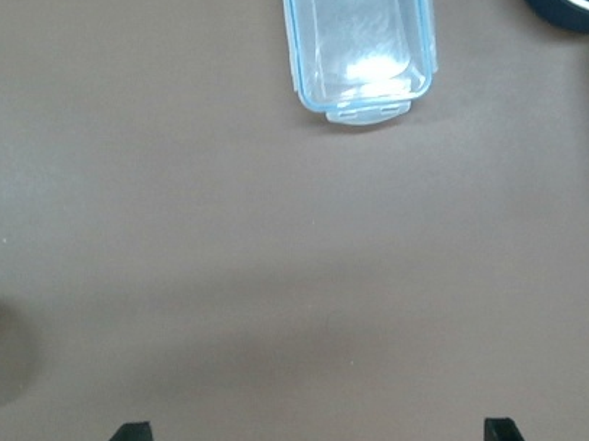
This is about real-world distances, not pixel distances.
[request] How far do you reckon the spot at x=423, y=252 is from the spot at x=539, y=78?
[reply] It's about 22.6 cm.
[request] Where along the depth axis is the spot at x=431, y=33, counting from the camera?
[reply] Approximately 53.2 cm.
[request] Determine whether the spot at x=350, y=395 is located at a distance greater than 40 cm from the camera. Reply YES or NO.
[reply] YES.
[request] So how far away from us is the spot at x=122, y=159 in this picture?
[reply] Approximately 65.3 cm.
